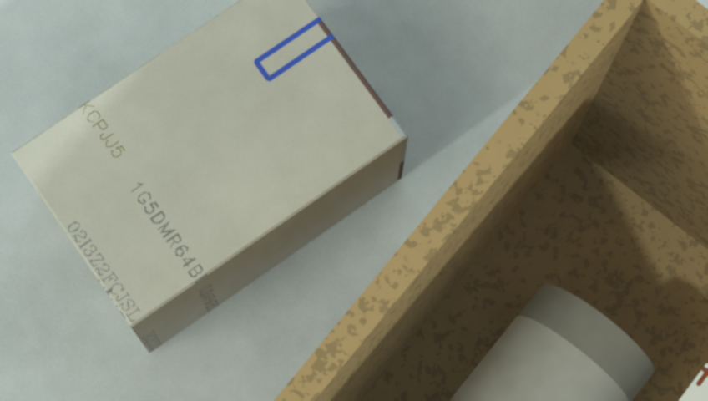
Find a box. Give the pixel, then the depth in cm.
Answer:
(215,162), 61.7 cm

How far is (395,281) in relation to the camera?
1.639 feet

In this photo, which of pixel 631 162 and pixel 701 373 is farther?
pixel 631 162

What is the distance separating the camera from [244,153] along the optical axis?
0.618 m

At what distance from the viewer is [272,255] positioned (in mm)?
651

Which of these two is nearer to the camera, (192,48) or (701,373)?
(701,373)

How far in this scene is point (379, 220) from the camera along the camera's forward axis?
677 mm

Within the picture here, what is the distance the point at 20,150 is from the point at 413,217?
6.04 inches

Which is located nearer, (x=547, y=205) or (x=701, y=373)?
(x=701, y=373)

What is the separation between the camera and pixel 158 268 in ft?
1.995

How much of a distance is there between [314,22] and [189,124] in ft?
0.189

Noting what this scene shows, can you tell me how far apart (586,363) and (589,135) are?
93 millimetres

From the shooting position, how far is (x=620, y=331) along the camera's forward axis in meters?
0.616

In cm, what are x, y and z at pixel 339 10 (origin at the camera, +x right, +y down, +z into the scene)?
(-0.6, -7.5, 69.6)

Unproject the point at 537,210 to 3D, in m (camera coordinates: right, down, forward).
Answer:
(0.070, 0.004, 0.676)

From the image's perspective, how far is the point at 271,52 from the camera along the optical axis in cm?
62.6

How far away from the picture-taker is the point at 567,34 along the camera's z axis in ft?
2.280

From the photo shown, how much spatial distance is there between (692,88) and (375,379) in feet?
0.550
